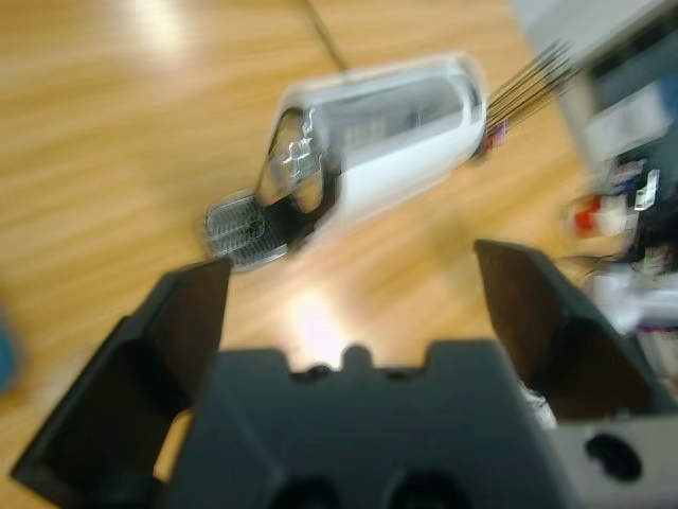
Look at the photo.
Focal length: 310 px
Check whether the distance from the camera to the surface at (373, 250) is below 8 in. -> No.
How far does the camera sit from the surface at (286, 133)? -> 25.9 cm.
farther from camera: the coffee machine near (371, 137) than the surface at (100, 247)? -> No.
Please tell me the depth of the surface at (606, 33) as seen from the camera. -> 165.0 cm.
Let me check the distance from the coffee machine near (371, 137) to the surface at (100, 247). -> 30.2 cm.
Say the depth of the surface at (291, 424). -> 4.6 cm.
